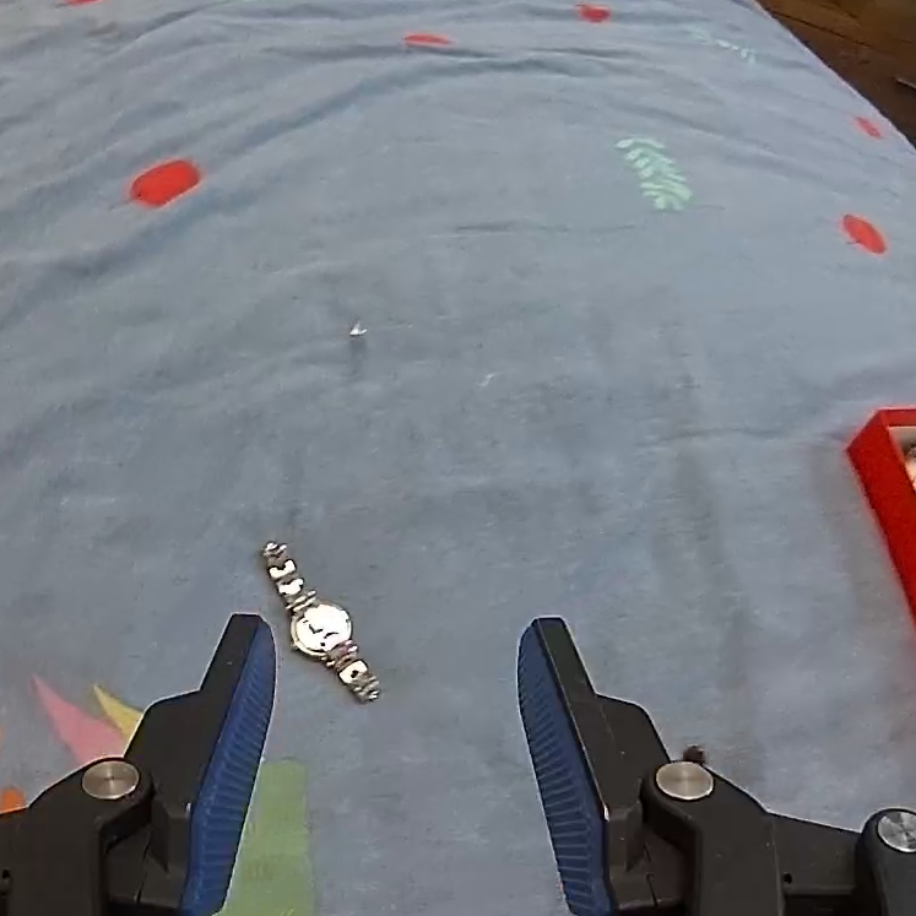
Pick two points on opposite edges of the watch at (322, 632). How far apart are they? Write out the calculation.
True span ≈ 6.4 cm
Edges: (268, 575), (379, 693)
Span in the image = √((379 - 268)² + (693 - 575)²) = 162 px
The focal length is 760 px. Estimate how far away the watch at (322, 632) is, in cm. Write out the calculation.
Depth = focal length × true span / span in the image = 760 × 6.4 / 162 = 30.0 cm
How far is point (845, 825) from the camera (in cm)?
25.5
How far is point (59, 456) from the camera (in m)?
0.31
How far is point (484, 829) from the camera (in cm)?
25.2
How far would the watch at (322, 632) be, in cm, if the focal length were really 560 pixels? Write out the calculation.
Depth = focal length × true span / span in the image = 560 × 6.4 / 162 = 22.1 cm
